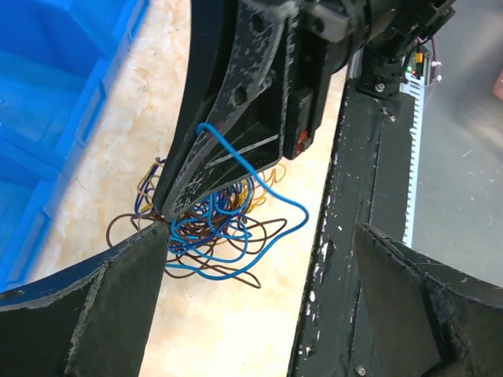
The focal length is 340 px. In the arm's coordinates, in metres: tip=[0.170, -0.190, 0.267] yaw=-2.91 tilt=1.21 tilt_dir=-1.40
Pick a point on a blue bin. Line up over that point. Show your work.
Blue bin: pixel (22, 56)
Where the gripper would land: (224, 278)
Error right in the picture ≈ -0.256 m
Error up in the picture ≈ 0.253 m
Picture right, in the arm's axes = (cos(yaw), sin(yaw)) = (cos(-2.91), sin(-2.91)) = (-0.973, -0.230)
Picture up, in the arm's axes = (-sin(yaw), cos(yaw)) = (0.230, -0.973)
Move = error right × picture right + error up × picture up = -0.256 × (-0.973, -0.230) + 0.253 × (0.230, -0.973) = (0.307, -0.187) m
Goal = tip + move = (0.170, -0.190) + (0.307, -0.187) = (0.477, -0.377) m
Distance to move = √(0.307² + (-0.187)²) = 0.359 m
Lined up before the move (within 0.02 m)? 0.359 ≥ 0.02, so no
